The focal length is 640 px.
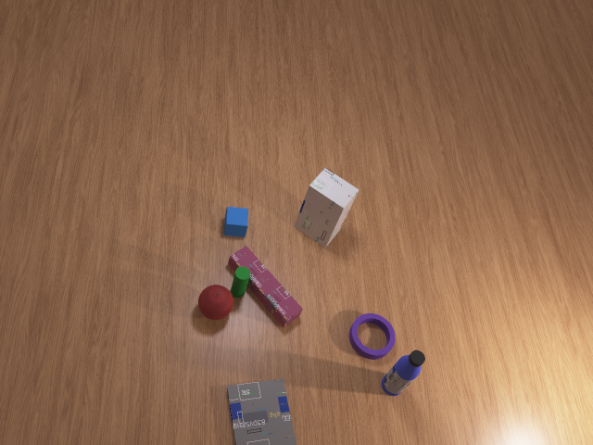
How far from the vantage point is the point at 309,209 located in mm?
1493

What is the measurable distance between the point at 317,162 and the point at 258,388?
2.117 feet

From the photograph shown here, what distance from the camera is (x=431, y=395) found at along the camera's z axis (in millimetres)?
1400

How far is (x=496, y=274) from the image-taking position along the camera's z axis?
5.314 ft

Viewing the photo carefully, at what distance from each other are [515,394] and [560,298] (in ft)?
1.024

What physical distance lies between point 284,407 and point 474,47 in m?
1.397

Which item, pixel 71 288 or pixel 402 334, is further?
pixel 402 334

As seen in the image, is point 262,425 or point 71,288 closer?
point 262,425

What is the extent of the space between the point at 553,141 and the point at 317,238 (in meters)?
0.876

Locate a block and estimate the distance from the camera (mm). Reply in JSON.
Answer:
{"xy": [235, 222], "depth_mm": 1485}

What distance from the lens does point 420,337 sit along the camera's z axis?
1474 mm

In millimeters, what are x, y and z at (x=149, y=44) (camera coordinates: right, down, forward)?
(-415, -501, 1819)

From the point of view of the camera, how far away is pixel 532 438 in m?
1.392

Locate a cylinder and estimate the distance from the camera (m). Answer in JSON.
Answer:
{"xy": [240, 282], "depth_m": 1.376}

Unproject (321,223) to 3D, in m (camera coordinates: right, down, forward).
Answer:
(0.057, 0.003, 1.504)

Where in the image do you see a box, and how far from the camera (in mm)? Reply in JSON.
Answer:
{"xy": [325, 207], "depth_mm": 1454}

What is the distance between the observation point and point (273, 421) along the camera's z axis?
4.212 ft

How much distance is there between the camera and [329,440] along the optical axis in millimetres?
1298

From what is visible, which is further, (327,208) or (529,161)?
(529,161)

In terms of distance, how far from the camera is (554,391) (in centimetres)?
146.8
